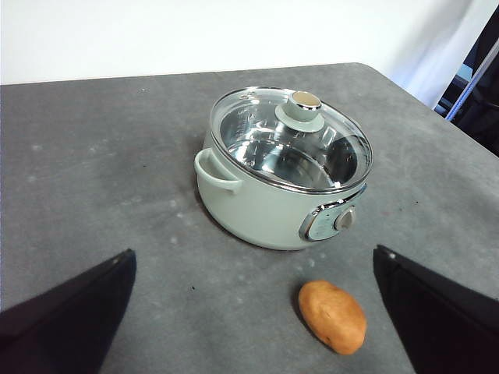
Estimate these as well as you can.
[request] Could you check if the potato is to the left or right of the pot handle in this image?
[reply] Right
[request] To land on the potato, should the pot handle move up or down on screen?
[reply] Down
